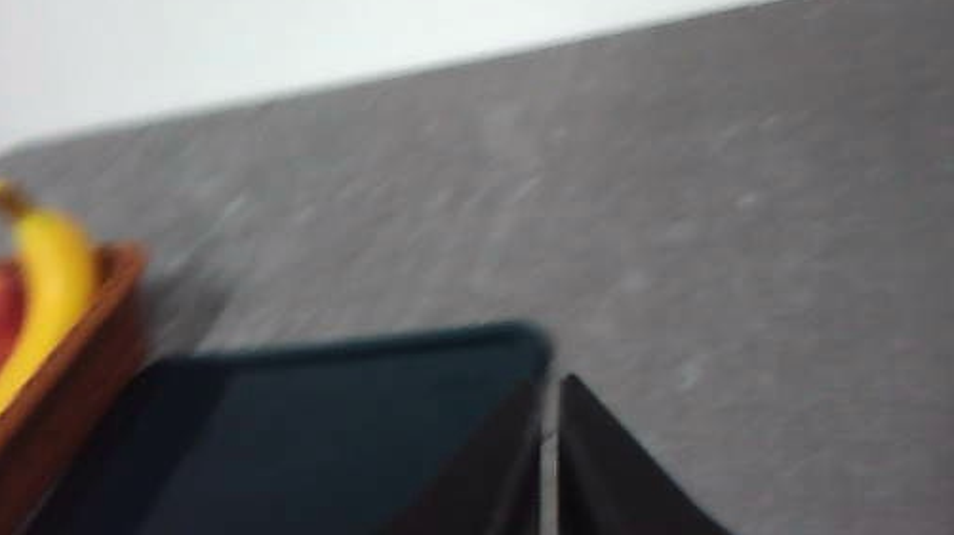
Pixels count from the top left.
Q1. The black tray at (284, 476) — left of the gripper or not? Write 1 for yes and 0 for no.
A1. 1

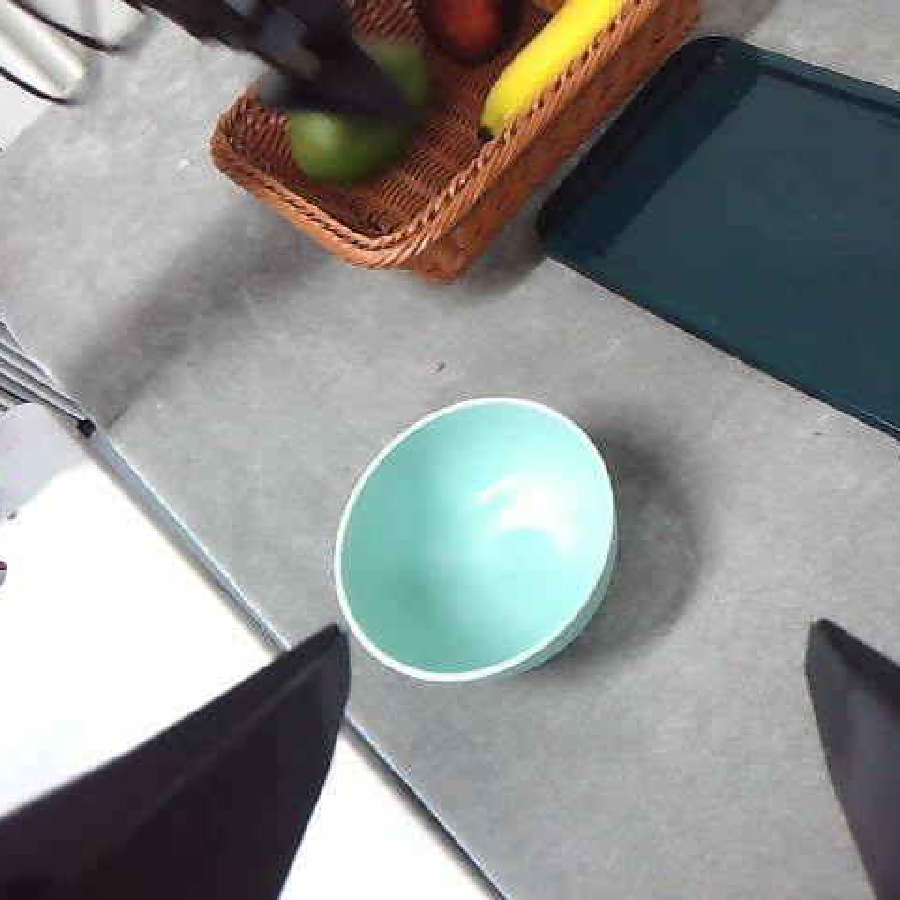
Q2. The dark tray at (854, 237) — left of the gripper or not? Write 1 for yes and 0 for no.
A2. 0

